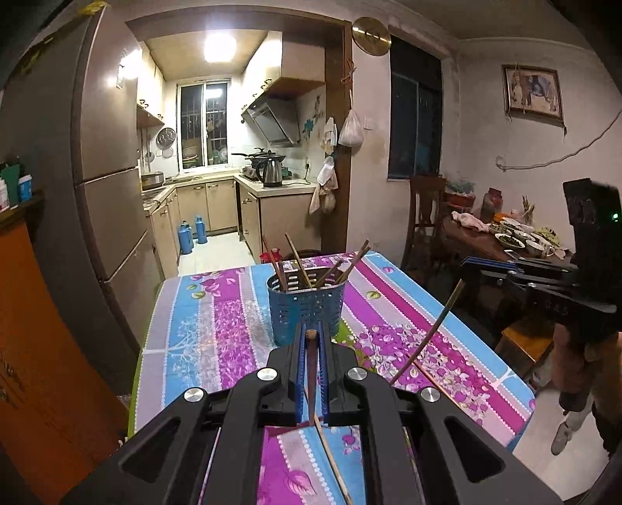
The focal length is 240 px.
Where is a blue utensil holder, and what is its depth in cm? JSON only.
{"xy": [307, 305], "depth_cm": 43.6}
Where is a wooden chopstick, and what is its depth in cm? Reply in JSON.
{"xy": [303, 277], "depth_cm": 46.7}
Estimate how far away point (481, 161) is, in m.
1.680
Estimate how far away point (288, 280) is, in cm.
46.6
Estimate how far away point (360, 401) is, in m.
0.070
